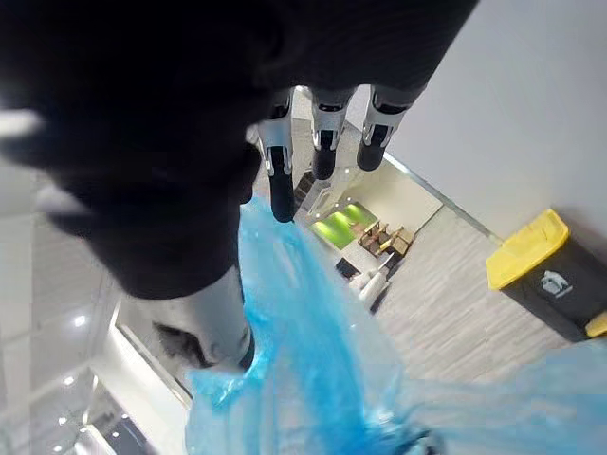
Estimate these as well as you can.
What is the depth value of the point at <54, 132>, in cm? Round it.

4 cm from the camera.

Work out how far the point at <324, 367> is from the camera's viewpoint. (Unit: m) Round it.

Roughly 0.18 m from the viewpoint.

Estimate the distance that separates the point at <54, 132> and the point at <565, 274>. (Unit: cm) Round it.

About 135 cm.

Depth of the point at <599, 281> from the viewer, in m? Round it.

0.94 m or so.

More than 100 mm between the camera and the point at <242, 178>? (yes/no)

no

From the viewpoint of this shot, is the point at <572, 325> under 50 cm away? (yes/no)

no

